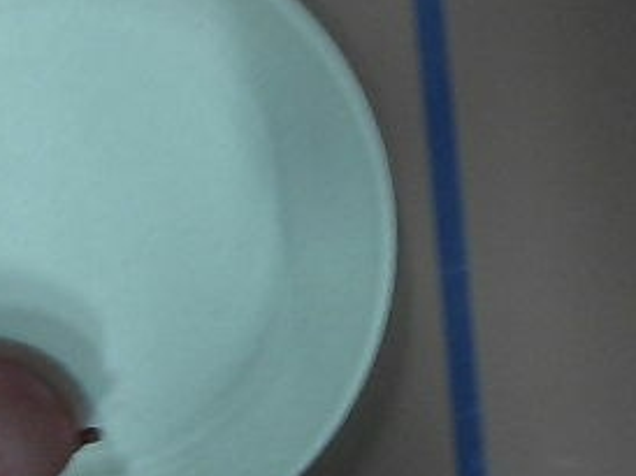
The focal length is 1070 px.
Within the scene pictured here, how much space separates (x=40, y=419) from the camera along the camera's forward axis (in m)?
0.308

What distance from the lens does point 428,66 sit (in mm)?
341

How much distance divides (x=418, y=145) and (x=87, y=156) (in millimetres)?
104

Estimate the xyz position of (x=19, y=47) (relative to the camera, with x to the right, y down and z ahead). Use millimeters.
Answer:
(-90, -58, 326)

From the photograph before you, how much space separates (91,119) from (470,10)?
4.90 inches

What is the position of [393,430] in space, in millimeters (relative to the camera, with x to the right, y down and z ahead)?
(25, 62, 353)

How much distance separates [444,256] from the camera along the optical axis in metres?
0.349

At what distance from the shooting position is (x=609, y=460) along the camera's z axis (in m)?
0.360

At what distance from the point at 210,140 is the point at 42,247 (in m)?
0.060

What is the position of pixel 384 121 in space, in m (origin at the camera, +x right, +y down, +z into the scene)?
(0.021, -0.037, 0.342)

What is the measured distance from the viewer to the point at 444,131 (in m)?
0.344

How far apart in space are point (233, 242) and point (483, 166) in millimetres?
85

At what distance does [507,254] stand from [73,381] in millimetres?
143

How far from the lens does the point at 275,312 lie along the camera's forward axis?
339mm

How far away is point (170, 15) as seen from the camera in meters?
0.325

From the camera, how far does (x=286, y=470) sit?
323 mm

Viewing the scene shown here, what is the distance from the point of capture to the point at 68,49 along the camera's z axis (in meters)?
0.327
